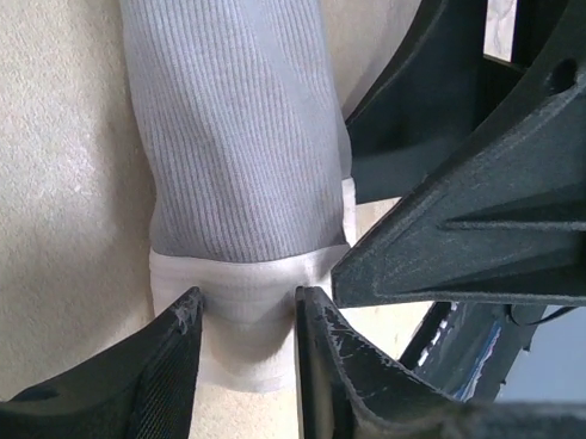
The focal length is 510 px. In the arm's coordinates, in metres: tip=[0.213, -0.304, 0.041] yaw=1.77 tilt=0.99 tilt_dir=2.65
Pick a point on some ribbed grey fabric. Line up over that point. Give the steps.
Ribbed grey fabric: pixel (245, 136)
Going straight down, the gripper lands at: (258, 299)
Gap right in the picture ≈ -0.006 m
Gap up in the picture ≈ 0.046 m
Picture right, in the arm's axes = (cos(yaw), sin(yaw)) = (cos(1.77), sin(1.77)) = (-0.198, 0.980)
Picture up, in the arm's axes = (-sin(yaw), cos(yaw)) = (-0.980, -0.198)
Move = gap right * picture right + gap up * picture up = -0.006 * (-0.198, 0.980) + 0.046 * (-0.980, -0.198) = (-0.044, -0.015) m
Target = tip + move = (0.213, -0.304) + (-0.044, -0.015) = (0.169, -0.319) m
Length of the move = sqrt((-0.044)^2 + (-0.015)^2) = 0.046 m
Lined up already (within 0.02 m)? 0.046 >= 0.02, so no
